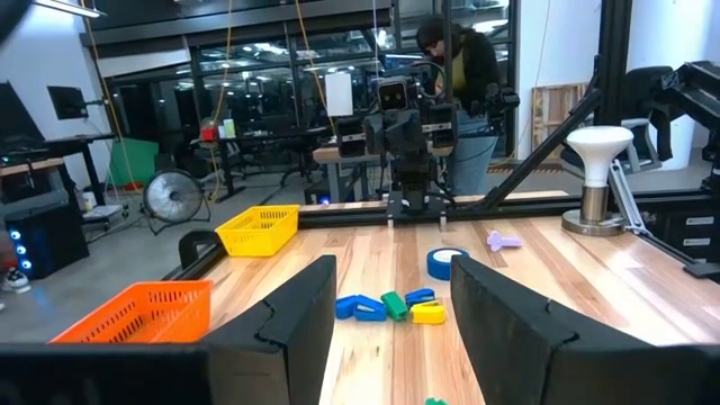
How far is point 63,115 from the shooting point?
3.435 m

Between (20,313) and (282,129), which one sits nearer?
(20,313)

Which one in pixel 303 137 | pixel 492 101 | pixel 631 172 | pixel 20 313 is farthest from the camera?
pixel 303 137

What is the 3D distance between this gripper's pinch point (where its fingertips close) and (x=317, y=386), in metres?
0.041

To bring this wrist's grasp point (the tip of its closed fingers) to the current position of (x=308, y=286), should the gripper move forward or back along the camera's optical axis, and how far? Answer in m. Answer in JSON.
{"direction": "back", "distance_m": 0.028}

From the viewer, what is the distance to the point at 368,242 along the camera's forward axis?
689 mm

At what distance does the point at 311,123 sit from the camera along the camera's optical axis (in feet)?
13.989

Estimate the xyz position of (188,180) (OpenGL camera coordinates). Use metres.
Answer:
(-1.681, 0.245, -3.508)

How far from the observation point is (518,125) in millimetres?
4618

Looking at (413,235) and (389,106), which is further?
(413,235)

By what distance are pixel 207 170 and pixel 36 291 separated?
2601 millimetres

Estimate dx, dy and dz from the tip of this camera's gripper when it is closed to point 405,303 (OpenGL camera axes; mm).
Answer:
(44, -102, -344)

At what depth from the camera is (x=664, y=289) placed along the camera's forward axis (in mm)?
446

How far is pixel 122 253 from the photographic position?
10.423ft

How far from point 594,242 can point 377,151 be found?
1.275ft

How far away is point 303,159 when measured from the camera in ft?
13.871

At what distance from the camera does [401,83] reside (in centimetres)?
55.8

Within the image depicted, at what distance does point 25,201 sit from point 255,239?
135.43 inches

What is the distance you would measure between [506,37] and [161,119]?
454.4 cm

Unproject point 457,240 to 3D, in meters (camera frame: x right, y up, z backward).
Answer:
(0.170, -0.061, -0.654)

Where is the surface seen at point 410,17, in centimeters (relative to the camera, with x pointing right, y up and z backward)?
(60.4, 238.7, -458.8)

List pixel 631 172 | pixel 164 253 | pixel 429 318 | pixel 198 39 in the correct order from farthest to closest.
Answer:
pixel 198 39, pixel 164 253, pixel 631 172, pixel 429 318

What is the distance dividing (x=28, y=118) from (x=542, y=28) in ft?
18.017

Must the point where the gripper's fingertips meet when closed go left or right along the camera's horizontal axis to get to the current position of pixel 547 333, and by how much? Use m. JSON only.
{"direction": "right", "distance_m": 0.021}

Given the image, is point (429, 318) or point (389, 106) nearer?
point (429, 318)

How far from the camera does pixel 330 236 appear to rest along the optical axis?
0.735 meters

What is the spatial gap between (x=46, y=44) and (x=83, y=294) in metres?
2.979
